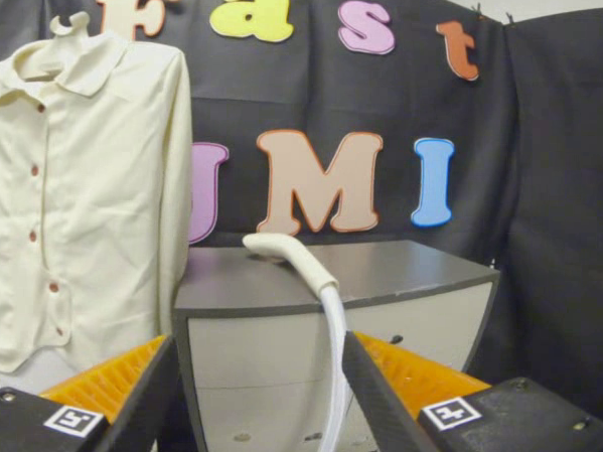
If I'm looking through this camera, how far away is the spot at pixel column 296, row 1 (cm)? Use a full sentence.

The distance from the camera to the spot at pixel column 296, row 1 is 74.2 centimeters.

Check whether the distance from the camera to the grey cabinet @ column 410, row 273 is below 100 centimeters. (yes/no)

yes

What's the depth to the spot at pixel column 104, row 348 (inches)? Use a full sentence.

The spot at pixel column 104, row 348 sits 14.1 inches from the camera.

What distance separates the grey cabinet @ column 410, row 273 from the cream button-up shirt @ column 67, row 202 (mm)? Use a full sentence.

Between the grey cabinet @ column 410, row 273 and the cream button-up shirt @ column 67, row 202, the distance is 548 millimeters.

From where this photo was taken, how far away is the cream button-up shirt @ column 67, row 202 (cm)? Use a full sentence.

The camera is separated from the cream button-up shirt @ column 67, row 202 by 33.5 centimeters.

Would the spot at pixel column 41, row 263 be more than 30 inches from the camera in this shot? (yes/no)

no

